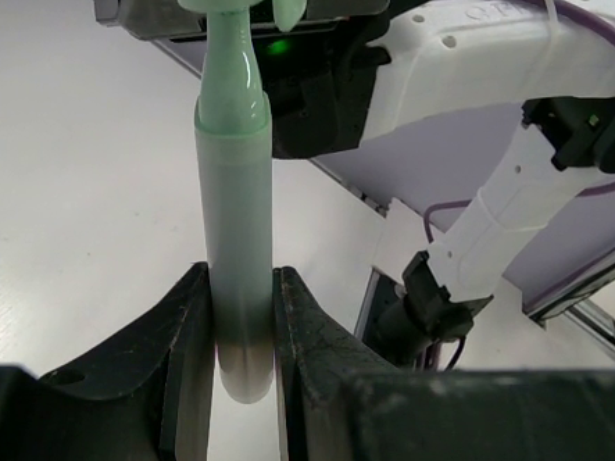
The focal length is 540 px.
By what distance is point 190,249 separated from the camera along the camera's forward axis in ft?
1.927

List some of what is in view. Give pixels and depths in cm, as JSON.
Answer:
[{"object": "marker", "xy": [238, 222], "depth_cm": 11.2}]

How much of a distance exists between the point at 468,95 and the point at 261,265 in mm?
228

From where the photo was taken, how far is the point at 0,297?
16.90 inches

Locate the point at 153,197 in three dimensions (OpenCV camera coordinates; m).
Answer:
(-0.175, -0.037, 0.603)

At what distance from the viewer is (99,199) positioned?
0.555 m

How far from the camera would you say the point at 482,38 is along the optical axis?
0.287m

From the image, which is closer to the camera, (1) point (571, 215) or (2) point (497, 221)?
(2) point (497, 221)

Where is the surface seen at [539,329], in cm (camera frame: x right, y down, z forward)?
(37.3, 16.0, 90.7)

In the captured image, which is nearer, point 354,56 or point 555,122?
point 354,56

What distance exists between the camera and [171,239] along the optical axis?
0.579 metres

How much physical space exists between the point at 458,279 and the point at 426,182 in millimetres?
363

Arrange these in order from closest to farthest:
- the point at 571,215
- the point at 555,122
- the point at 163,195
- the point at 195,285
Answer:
the point at 195,285, the point at 555,122, the point at 163,195, the point at 571,215

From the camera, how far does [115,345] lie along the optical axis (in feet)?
0.280

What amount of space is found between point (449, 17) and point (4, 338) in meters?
0.390

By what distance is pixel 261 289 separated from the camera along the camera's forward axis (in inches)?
4.88

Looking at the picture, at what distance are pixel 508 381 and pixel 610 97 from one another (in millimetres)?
383

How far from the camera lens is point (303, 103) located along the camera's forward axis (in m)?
0.249
